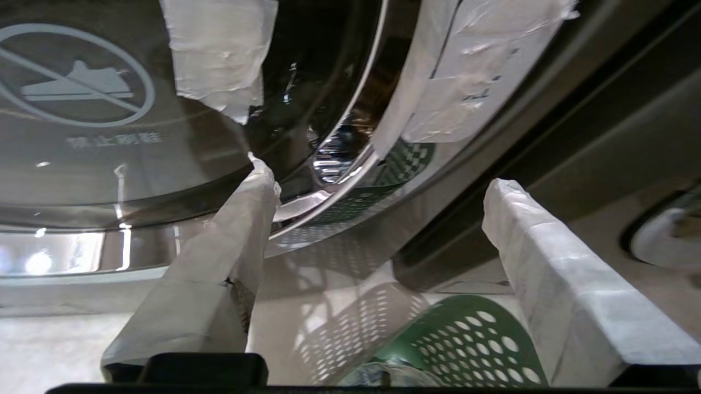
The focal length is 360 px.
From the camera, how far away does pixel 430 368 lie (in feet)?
1.855

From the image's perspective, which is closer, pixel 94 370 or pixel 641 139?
pixel 641 139

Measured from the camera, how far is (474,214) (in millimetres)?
378

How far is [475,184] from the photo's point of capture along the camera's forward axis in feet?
1.161

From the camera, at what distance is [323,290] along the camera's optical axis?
0.639 metres

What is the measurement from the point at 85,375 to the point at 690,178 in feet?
2.565

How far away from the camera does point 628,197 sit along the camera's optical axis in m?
0.314

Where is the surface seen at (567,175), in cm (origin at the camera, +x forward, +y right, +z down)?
(29.1, 18.2, -1.9)

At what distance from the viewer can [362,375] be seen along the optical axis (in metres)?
0.557

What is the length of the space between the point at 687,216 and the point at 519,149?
21.3 cm

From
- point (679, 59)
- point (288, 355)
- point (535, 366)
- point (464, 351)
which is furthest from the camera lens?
point (288, 355)

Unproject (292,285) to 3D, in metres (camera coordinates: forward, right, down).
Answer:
(0.577, -0.091, 0.142)

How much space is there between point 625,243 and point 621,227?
61mm

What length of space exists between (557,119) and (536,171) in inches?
2.09

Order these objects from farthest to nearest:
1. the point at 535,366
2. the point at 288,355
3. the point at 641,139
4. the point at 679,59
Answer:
the point at 288,355, the point at 535,366, the point at 641,139, the point at 679,59

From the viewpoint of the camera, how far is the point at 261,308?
0.633 m

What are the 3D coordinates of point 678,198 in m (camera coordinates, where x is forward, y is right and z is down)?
(0.312, 0.297, 0.001)

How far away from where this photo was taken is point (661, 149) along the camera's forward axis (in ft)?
0.812

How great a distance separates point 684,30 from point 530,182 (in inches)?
5.78

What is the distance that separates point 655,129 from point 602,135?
2.9 cm

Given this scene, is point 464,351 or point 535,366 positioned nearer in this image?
point 535,366

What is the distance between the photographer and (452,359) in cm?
51.1

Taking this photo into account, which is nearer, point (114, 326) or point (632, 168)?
point (632, 168)
